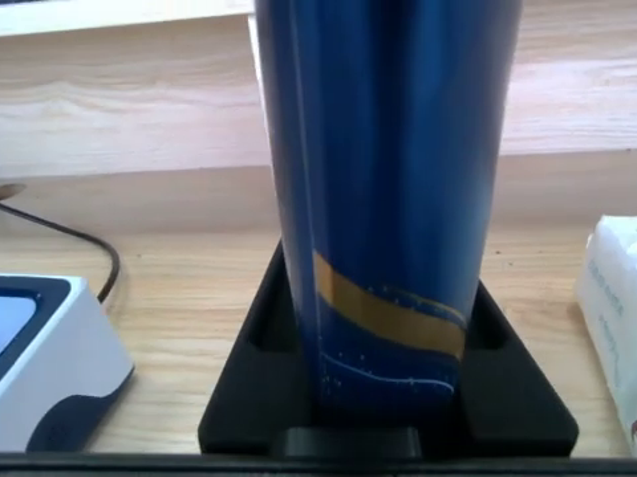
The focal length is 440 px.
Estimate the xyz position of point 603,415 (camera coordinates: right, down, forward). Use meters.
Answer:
(0.131, 0.082, 0.193)

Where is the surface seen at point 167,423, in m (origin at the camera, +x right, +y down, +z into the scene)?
(-0.072, 0.089, 0.209)

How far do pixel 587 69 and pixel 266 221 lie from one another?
29.1 centimetres

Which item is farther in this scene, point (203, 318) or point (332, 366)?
point (203, 318)

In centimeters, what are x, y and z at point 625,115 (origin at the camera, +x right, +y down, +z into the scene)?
(26.8, -10.7, 36.6)

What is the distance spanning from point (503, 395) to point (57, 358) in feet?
0.588

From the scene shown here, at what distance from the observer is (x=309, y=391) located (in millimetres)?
69

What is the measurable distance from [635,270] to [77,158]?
0.490 metres

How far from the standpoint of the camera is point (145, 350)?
25.0 cm

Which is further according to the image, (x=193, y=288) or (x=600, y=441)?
(x=193, y=288)

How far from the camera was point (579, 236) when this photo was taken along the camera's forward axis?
296 millimetres

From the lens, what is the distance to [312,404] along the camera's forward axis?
0.068 meters

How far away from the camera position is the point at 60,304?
0.612 feet

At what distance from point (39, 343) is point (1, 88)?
1.223 ft

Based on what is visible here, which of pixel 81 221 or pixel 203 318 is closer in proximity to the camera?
pixel 203 318

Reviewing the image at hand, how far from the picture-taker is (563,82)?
35.6cm

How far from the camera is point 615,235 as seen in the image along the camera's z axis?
20.9 cm

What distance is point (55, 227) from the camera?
14.85 inches

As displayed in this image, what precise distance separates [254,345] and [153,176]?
401 mm

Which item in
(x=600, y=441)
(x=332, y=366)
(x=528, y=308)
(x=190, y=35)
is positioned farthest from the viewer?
(x=190, y=35)

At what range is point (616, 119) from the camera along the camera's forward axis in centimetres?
36.9

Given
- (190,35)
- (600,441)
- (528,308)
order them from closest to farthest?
(600,441) → (528,308) → (190,35)

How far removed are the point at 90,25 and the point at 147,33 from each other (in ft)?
0.263
